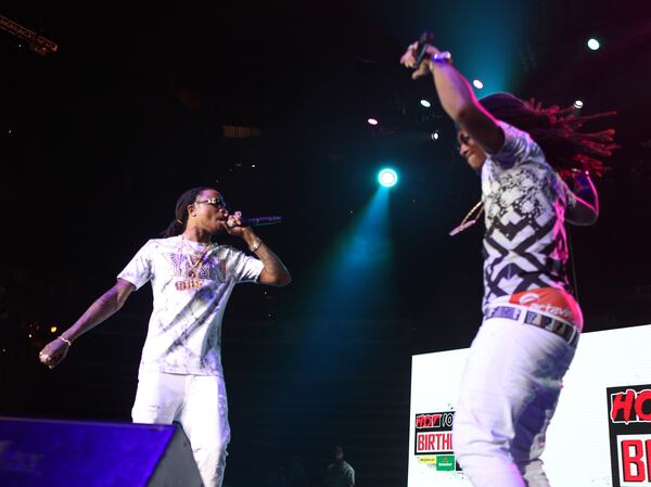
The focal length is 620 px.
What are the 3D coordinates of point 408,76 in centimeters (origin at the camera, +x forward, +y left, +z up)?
(776, -104, 210)

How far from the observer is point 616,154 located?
741cm

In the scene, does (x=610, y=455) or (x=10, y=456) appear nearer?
(x=10, y=456)

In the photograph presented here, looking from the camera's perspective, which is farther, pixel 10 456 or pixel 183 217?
pixel 183 217

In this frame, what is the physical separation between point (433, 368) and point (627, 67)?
4095mm

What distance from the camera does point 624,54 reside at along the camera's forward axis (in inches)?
270

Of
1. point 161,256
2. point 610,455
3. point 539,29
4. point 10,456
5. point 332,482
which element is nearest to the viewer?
point 10,456

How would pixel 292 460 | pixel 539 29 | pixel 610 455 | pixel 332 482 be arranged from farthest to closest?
1. pixel 292 460
2. pixel 332 482
3. pixel 539 29
4. pixel 610 455

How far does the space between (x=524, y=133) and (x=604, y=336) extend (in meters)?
3.35

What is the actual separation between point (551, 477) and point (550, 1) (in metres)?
4.82

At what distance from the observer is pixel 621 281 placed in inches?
329

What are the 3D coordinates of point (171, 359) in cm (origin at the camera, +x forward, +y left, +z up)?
(301, 75, -56)

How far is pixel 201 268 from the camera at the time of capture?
3.27 meters

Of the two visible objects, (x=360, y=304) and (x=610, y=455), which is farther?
(x=360, y=304)

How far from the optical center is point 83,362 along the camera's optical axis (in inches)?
508

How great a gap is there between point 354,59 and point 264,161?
378 cm

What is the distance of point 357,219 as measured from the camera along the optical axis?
11281 millimetres

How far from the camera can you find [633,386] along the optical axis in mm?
4363

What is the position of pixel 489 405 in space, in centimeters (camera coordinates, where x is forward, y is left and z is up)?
(161, -43, -42)

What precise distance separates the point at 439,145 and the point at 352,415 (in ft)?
21.1

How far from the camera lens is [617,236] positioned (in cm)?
804

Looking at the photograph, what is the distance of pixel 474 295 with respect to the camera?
9664 millimetres

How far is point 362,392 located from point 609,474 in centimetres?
863
